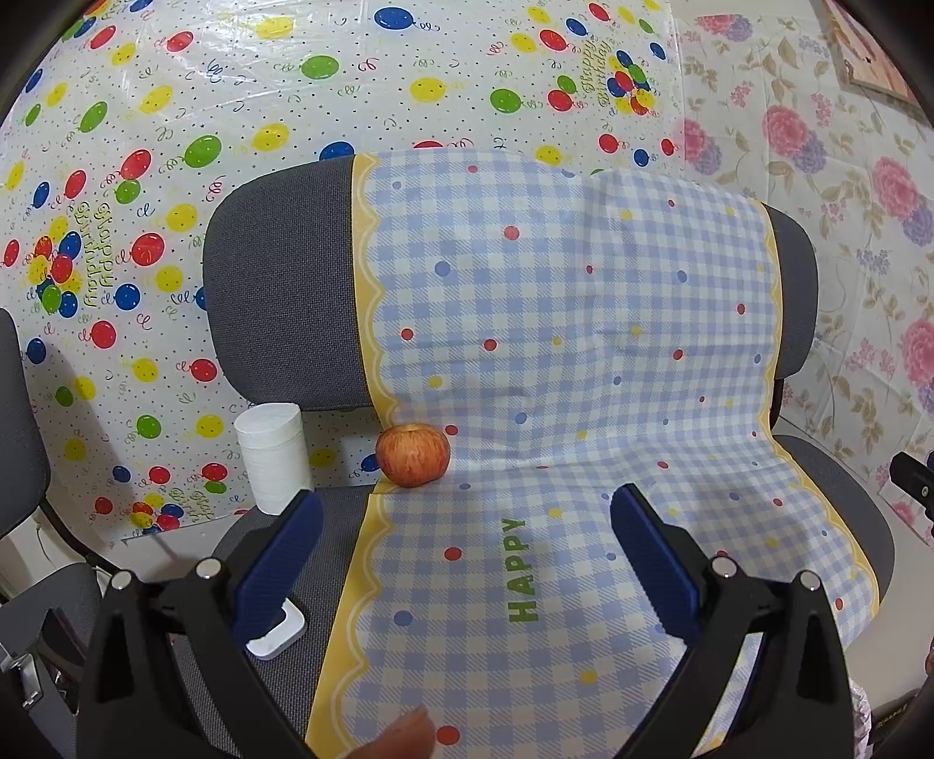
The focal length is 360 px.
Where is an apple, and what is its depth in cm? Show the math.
Pixel: (413, 454)
Endpoints: (377, 460), (451, 449)
Apparent span = sqrt((451 - 377)^2 + (460 - 449)^2) = 75 px
True span ≈ 8.1 cm
Depth = focal length * true span / apparent span = 360 * 8.1 / 75 = 38.9 cm
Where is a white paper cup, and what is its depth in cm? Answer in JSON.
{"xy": [273, 457], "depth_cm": 31.1}
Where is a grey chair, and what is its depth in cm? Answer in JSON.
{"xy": [281, 292], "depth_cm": 32.2}
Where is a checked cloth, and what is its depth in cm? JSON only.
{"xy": [561, 374], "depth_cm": 38.6}
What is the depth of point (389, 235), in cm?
32.4
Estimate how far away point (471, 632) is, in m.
0.231
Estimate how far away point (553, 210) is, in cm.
32.4
